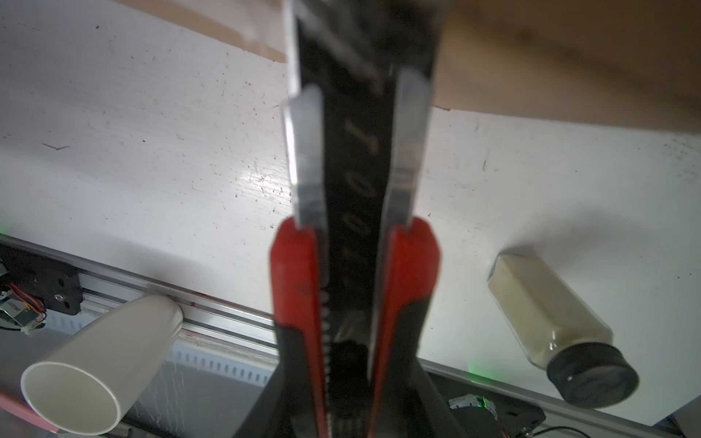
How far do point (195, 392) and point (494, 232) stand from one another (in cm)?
45.9

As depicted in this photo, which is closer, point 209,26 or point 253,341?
point 209,26

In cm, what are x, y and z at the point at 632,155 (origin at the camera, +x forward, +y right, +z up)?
(19.2, 22.2, 4.4)

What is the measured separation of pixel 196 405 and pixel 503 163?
520 millimetres

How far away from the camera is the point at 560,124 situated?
0.187 m

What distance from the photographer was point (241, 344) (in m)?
0.320

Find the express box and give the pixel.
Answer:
(569,57)

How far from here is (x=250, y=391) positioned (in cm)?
36.0

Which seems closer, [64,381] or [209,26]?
[209,26]

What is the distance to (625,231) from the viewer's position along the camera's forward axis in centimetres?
21.8

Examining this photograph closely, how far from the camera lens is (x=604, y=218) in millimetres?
215

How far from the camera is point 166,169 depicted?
0.226m

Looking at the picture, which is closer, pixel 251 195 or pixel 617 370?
pixel 617 370

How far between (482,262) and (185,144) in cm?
29.5

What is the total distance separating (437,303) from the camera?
10.57 inches

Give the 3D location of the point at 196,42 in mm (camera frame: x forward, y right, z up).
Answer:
(182, -114, 120)

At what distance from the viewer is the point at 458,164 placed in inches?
8.07

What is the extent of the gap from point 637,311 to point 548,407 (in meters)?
0.168
